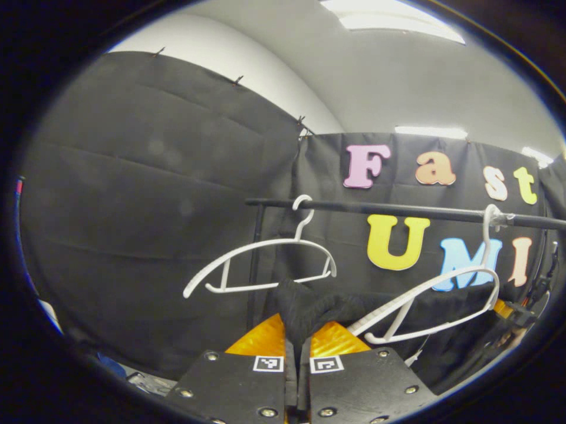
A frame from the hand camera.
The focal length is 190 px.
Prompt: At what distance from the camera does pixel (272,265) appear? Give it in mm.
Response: Approximately 1100 mm

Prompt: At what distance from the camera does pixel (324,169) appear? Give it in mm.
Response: Approximately 1147 mm

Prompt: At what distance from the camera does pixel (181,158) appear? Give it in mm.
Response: Approximately 693 mm

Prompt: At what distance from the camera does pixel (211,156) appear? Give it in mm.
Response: Approximately 808 mm

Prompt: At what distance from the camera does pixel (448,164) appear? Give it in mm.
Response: Approximately 731 mm

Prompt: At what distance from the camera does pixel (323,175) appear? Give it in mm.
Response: Approximately 1139 mm

